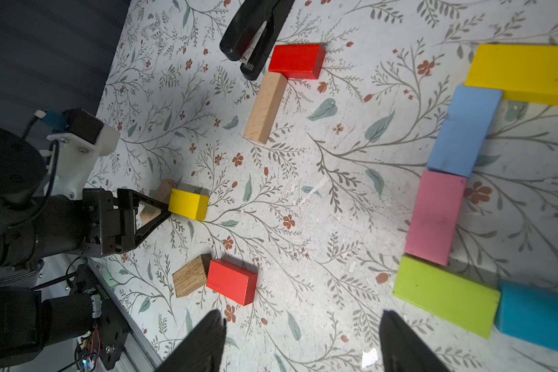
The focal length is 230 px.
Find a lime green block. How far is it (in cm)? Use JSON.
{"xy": [448, 294], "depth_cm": 16.0}
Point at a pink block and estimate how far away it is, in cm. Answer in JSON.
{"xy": [439, 200], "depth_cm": 16.9}
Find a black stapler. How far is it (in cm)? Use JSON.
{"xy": [266, 6], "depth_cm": 25.9}
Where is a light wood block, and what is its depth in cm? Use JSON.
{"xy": [273, 85], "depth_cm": 26.0}
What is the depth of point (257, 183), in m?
0.271
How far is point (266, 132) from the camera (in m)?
0.267
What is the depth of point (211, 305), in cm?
28.1
